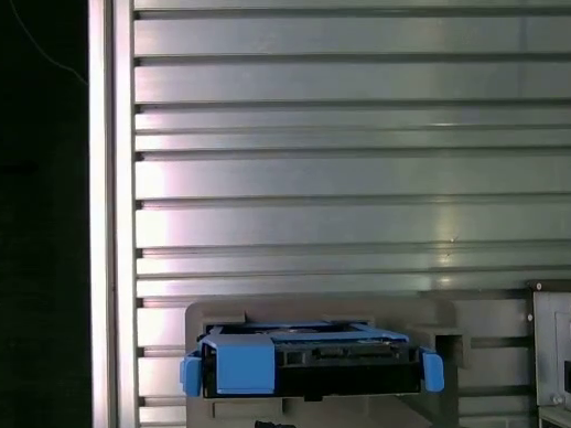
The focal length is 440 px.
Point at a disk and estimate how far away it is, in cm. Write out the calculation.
Pixel: (305, 365)
Endpoints: (184, 358), (442, 360)
Size in the image = √((442 − 184)² + (360 − 358)²) = 258 px
Real size ≈ 11.4 cm
Distance from the camera = focal length × real size ÷ size in the image = 440 × 11.4 ÷ 258 = 19.4 cm
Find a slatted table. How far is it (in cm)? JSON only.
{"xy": [338, 166], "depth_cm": 35.9}
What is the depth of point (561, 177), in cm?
36.2
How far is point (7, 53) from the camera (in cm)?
120.1
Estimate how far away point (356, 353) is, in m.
0.200
